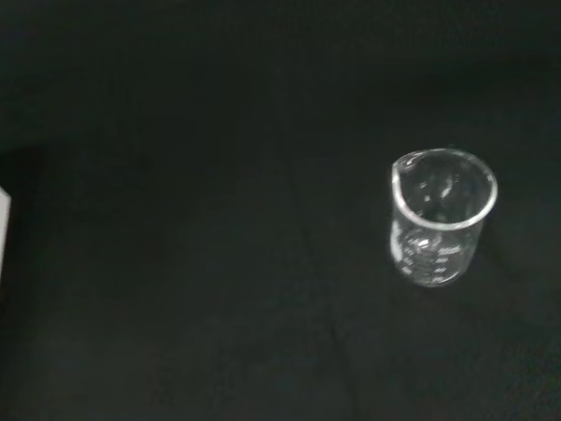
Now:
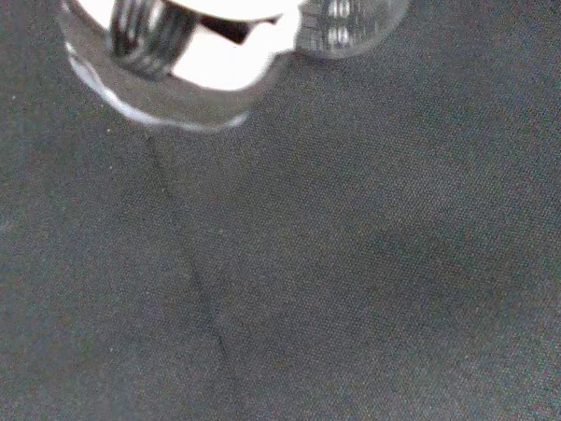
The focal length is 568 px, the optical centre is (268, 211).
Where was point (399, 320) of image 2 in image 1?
out of view
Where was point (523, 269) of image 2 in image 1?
out of view
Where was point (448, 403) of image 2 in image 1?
out of view
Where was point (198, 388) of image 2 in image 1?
out of view
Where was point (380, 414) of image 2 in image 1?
out of view
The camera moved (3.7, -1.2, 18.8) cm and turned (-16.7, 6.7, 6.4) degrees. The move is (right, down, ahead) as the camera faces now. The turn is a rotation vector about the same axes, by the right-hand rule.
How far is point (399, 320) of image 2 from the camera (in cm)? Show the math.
Same point in image 1: out of view, so can't triangulate
Depth by eye ≈ 16.1 cm
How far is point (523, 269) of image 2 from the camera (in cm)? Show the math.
Same point in image 1: out of view, so can't triangulate
Depth by eye ≈ 16.2 cm
